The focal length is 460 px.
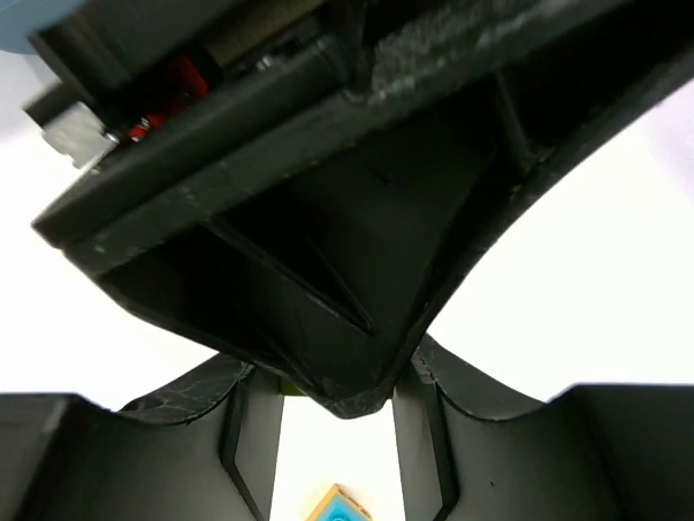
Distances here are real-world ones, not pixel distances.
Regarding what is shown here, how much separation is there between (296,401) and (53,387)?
0.536ft

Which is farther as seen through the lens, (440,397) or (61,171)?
(61,171)

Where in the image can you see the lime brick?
(287, 383)

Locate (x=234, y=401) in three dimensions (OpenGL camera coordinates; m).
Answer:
(-0.020, -0.024, -0.078)

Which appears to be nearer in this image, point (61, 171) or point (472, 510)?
point (472, 510)

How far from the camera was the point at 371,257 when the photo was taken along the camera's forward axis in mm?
78

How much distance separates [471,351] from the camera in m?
0.32

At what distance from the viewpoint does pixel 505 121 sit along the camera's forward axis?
54mm

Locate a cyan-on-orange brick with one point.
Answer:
(338, 520)

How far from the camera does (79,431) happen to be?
0.123 ft

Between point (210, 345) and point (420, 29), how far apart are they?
64 mm

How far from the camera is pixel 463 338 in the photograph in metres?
0.32

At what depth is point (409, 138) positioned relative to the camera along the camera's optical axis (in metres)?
0.06

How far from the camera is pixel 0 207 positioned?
0.32 meters

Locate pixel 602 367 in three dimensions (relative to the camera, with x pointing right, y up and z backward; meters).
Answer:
(0.179, -0.075, -0.320)

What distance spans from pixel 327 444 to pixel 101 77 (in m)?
0.28

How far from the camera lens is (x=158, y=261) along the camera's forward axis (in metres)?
0.08

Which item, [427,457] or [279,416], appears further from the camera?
[279,416]
